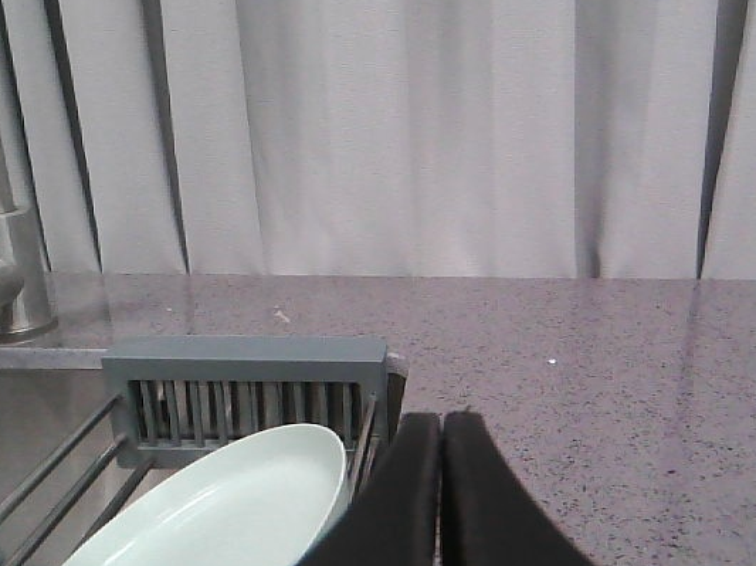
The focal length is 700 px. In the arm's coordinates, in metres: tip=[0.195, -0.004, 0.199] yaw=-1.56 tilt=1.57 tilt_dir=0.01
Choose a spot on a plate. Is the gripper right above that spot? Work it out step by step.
Plate: pixel (175, 553)
Where the gripper would land: below the picture
Error right in the picture ≈ -0.136 m
Error up in the picture ≈ 0.187 m
Picture right, in the arm's axes = (cos(yaw), sin(yaw)) = (cos(-1.56), sin(-1.56)) = (0.011, -1.000)
Picture up, in the arm's axes = (-sin(yaw), cos(yaw)) = (1.000, 0.011)
Move = error right × picture right + error up × picture up = -0.136 × (0.011, -1.000) + 0.187 × (1.000, 0.011) = (0.186, 0.138) m
Goal = tip + move = (0.195, -0.004) + (0.186, 0.138) = (0.381, 0.134) m
Distance to move = √(0.186² + 0.138²) = 0.232 m
Lined up (within 0.02 m)? 0.232 ≥ 0.02, so no
